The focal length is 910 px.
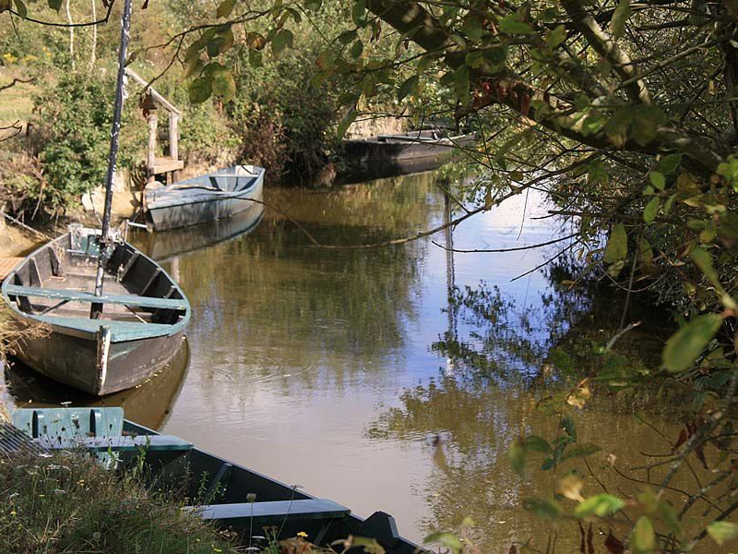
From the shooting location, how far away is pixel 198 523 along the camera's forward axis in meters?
3.79

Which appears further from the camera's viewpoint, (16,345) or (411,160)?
(411,160)

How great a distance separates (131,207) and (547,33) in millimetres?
17326

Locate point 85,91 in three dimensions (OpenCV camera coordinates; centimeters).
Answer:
(-499, -326, 1586)

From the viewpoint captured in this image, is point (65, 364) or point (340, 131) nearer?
point (340, 131)

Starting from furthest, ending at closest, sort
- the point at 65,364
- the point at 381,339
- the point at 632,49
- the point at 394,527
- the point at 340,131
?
the point at 381,339 > the point at 65,364 > the point at 632,49 > the point at 394,527 > the point at 340,131

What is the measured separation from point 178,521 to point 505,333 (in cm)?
799

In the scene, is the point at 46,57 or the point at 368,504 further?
the point at 46,57

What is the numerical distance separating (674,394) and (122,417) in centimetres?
547

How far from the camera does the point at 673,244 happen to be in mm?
2619

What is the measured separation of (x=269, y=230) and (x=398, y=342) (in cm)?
828

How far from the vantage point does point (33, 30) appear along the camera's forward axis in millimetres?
24453

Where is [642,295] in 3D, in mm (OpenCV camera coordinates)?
(3819, 264, 12733)

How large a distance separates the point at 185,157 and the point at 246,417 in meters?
15.0

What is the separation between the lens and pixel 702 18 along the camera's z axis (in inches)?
87.8

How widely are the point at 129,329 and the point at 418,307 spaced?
188 inches

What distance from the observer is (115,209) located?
18388 millimetres

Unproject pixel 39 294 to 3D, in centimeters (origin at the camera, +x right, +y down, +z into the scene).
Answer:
(-340, 18, 929)

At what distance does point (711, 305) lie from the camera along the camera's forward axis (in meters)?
3.38

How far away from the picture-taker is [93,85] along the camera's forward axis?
15870 mm

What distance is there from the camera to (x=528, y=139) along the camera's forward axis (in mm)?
2044

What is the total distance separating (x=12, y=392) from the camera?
879 centimetres

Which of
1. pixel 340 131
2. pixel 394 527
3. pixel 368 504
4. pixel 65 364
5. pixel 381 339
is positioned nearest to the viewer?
pixel 340 131
